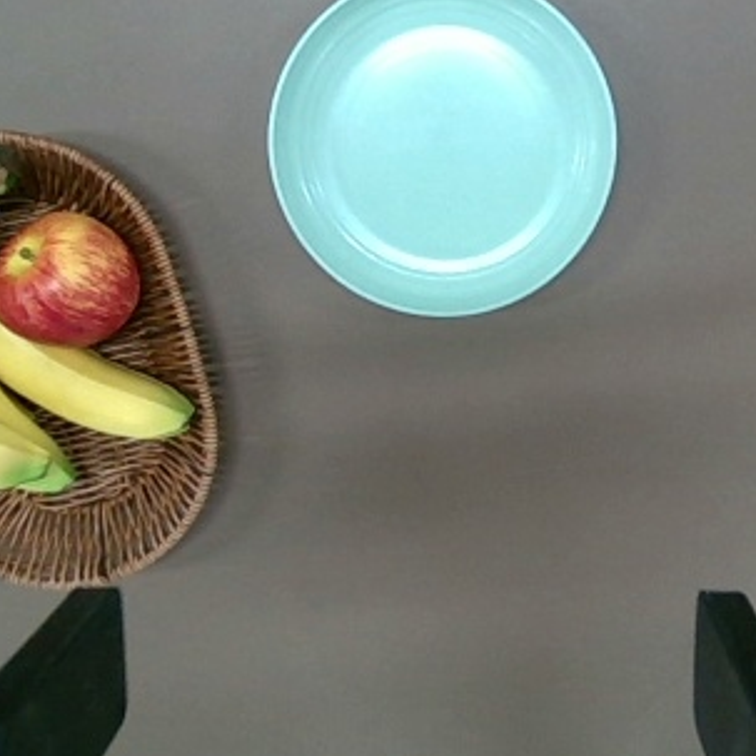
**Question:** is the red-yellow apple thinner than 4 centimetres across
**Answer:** No

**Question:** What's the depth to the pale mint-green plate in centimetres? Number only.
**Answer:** 56.7

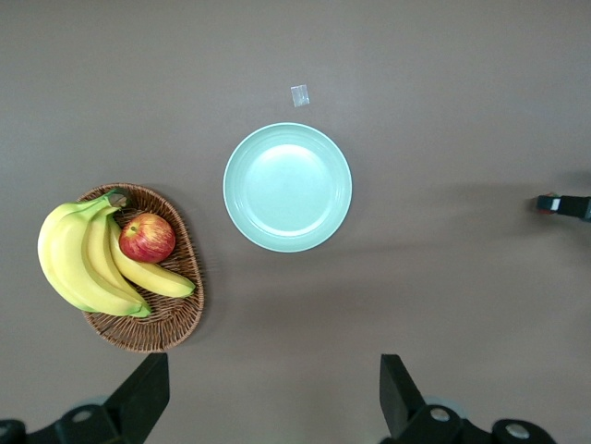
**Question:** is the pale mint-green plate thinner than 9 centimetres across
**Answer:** No

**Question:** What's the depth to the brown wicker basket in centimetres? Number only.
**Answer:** 60.6

